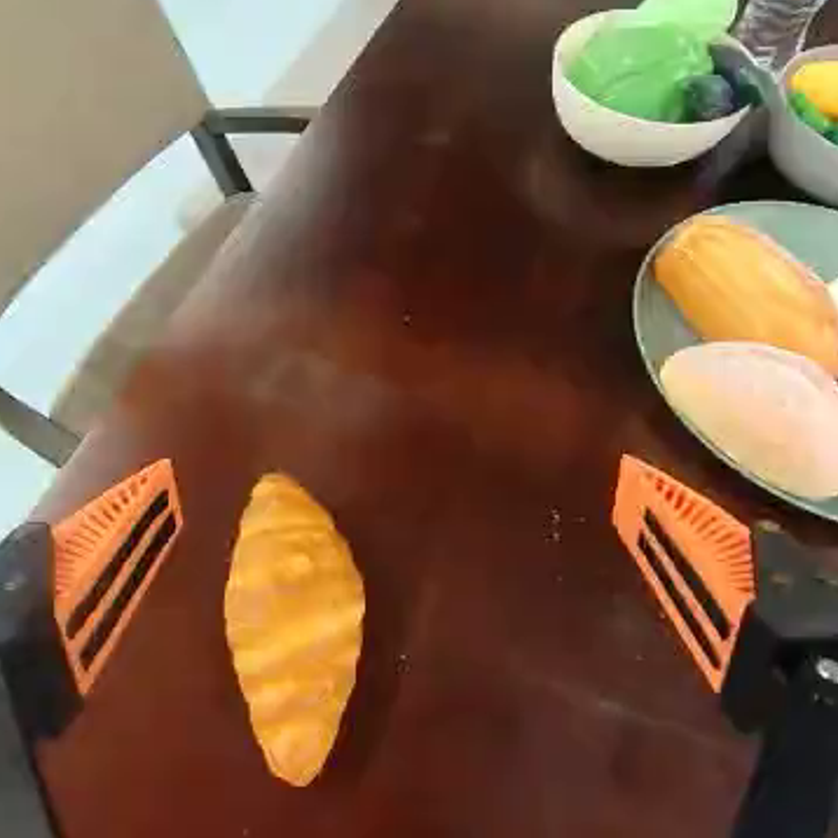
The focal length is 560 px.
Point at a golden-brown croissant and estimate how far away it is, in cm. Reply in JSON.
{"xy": [293, 633], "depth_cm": 26.0}
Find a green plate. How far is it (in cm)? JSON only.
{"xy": [658, 333], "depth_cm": 38.8}
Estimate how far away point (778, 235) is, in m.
0.428
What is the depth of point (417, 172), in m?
0.491
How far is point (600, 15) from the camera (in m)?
0.498
